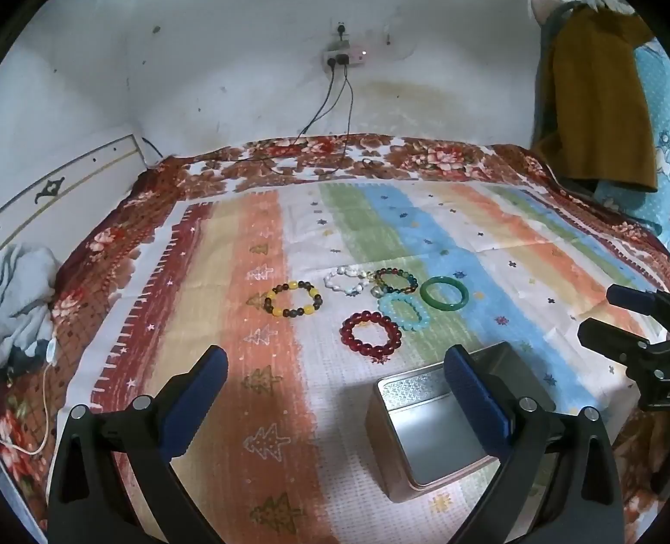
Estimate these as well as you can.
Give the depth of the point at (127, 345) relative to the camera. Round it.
I'd say 0.27 m.
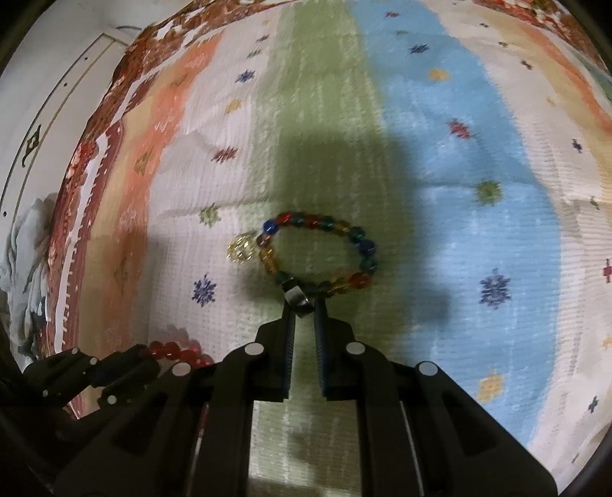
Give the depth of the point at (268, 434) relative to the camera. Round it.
I'd say 0.12 m.
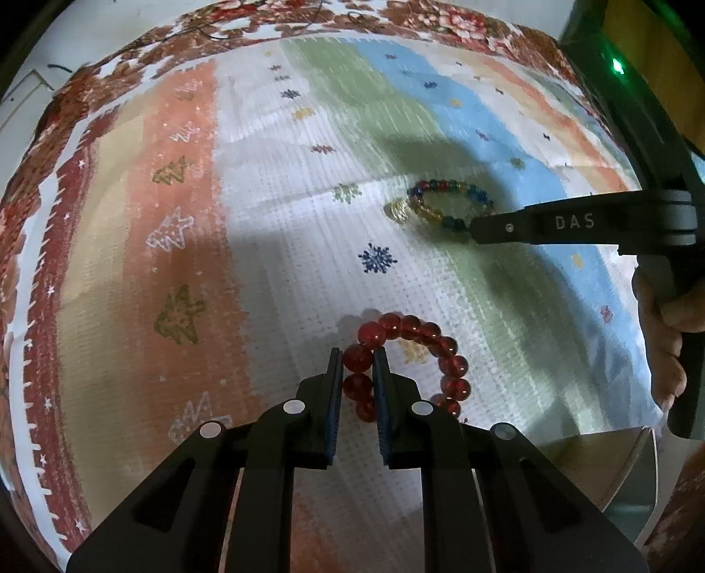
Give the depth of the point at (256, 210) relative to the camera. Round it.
I'd say 0.17 m.
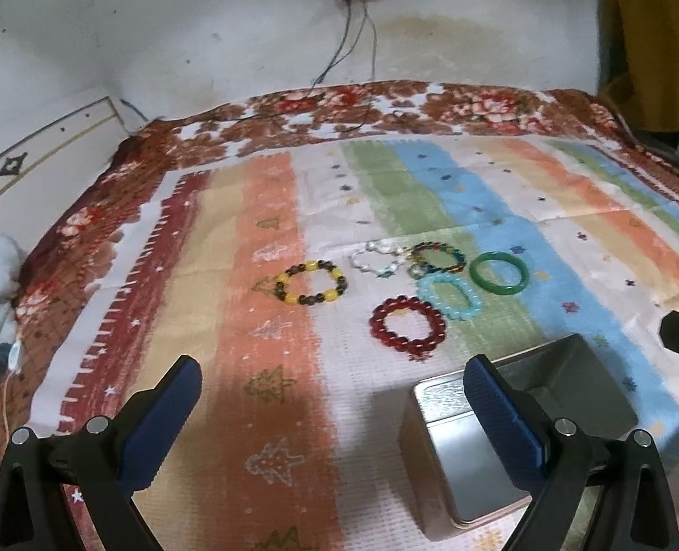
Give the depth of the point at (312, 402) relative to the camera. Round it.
I'd say 0.24 m.
